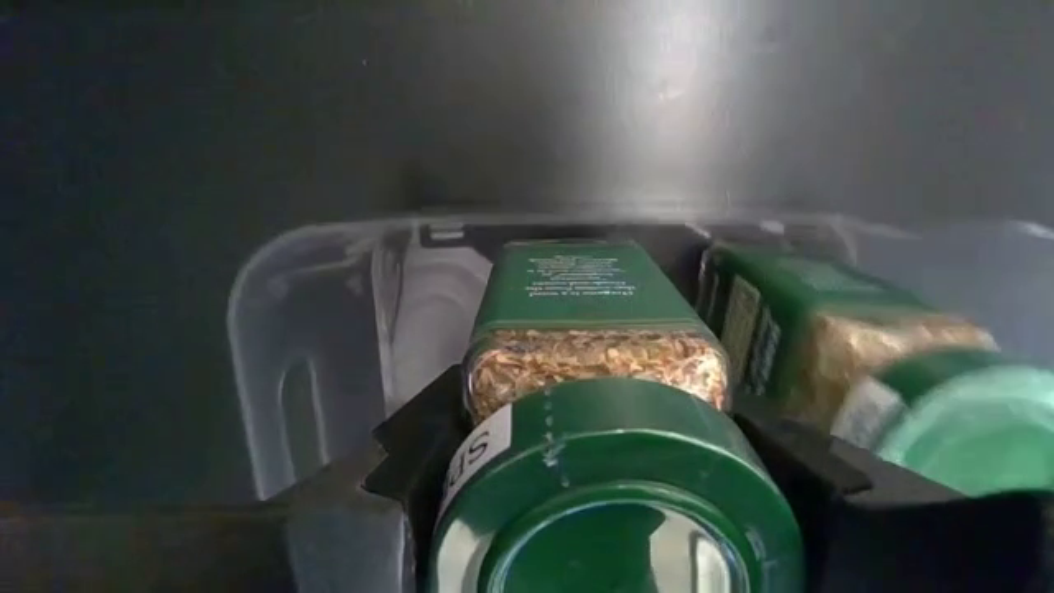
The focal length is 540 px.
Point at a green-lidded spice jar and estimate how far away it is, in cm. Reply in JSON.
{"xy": [587, 315], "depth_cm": 9.1}
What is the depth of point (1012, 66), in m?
0.179
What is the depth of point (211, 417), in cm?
22.1
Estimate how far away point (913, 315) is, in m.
0.118
